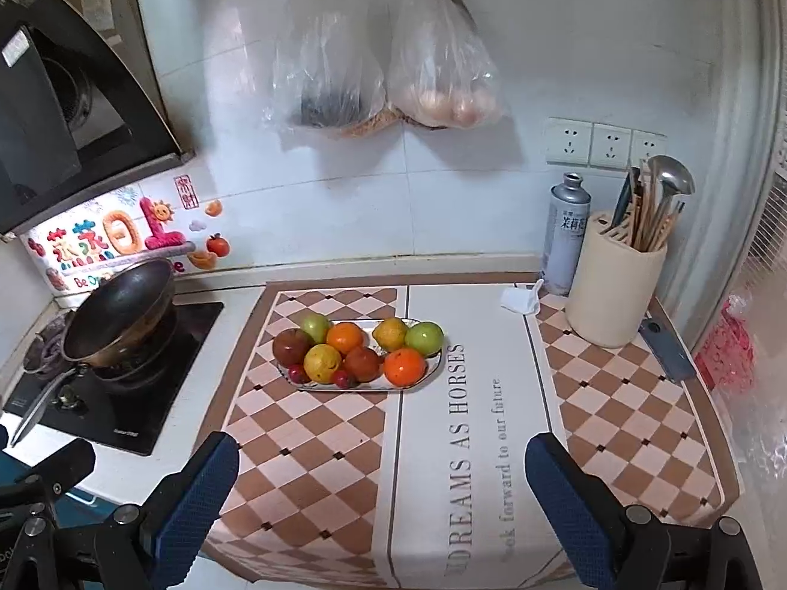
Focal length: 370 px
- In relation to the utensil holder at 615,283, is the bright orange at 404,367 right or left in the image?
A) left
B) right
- A
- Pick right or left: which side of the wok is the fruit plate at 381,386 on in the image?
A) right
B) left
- A
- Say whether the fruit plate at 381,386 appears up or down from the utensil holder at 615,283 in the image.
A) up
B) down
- B
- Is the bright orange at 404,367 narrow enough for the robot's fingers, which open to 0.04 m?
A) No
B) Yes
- A
